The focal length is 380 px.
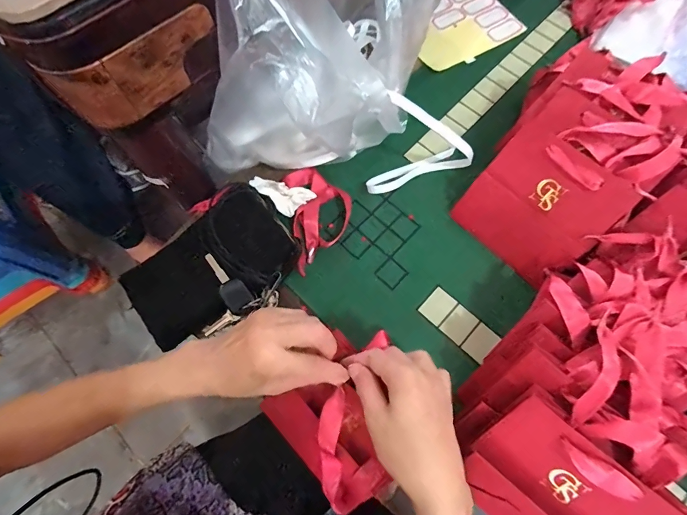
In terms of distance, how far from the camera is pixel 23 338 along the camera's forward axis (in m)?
0.93

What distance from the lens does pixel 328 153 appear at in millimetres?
471

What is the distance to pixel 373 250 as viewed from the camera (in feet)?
1.53

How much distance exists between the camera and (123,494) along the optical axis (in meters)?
0.47

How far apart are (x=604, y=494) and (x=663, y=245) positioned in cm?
23.9

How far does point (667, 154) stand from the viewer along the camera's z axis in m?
0.37

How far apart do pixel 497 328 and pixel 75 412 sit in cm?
41.9

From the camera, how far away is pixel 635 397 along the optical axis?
30.2 centimetres

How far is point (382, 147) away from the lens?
1.657 ft

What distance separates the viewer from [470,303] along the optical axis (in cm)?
44.4

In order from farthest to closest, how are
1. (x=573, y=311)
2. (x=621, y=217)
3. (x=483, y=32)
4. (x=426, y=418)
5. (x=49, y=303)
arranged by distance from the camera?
(x=49, y=303) → (x=483, y=32) → (x=621, y=217) → (x=573, y=311) → (x=426, y=418)

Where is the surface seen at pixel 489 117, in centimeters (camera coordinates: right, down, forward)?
(20.5, -19.7, 53.1)

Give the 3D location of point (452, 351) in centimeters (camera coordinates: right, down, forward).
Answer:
(12.1, 10.5, 42.1)

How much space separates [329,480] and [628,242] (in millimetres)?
388

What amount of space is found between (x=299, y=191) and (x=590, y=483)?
401 mm

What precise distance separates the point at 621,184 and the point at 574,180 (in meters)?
0.04

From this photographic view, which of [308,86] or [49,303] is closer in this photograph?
[308,86]

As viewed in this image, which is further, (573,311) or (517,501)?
(517,501)

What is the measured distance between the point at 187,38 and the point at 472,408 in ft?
1.40

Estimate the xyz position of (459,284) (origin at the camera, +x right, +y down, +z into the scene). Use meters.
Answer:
(0.138, 0.033, 0.453)

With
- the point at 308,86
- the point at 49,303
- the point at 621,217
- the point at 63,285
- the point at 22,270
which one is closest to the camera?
the point at 308,86

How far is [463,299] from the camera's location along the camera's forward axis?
0.45 m

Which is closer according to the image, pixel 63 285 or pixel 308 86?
pixel 308 86
